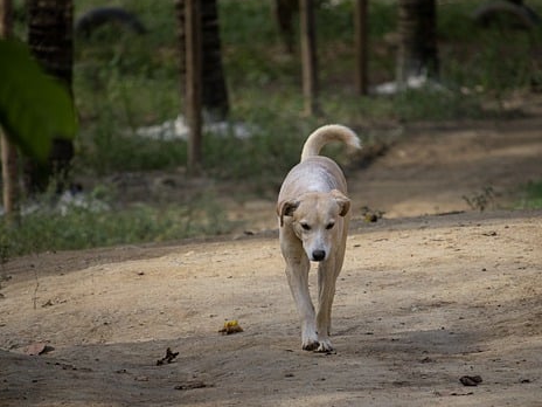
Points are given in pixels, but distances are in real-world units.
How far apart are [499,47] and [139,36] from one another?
26.3 feet

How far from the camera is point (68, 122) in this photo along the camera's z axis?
663 cm

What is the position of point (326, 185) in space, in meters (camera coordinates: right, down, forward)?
(0.32, -0.11, 15.84)

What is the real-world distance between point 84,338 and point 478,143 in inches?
811

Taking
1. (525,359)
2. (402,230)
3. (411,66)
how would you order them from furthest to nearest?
(411,66)
(402,230)
(525,359)

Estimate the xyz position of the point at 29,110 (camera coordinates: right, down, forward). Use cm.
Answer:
(-59, -23, 663)

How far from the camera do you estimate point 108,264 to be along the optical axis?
21.4 metres

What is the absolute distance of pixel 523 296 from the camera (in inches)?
678

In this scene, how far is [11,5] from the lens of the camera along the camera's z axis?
86.6 ft

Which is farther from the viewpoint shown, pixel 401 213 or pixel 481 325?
pixel 401 213

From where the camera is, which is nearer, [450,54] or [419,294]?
[419,294]

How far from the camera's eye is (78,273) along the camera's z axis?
68.6ft

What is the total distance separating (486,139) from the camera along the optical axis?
37.9 m

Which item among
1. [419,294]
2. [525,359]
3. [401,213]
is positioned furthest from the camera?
[401,213]

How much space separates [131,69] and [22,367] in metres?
36.5

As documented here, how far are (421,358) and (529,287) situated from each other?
2777 mm

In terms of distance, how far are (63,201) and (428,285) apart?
1090 centimetres

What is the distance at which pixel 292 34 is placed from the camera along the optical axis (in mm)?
55191

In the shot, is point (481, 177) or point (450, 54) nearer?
point (481, 177)

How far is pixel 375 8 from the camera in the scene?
61.1 metres

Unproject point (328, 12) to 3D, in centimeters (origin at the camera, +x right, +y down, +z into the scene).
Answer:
(127, -419, 5940)

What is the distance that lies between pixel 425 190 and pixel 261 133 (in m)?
5.63

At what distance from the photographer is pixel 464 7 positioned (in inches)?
2378
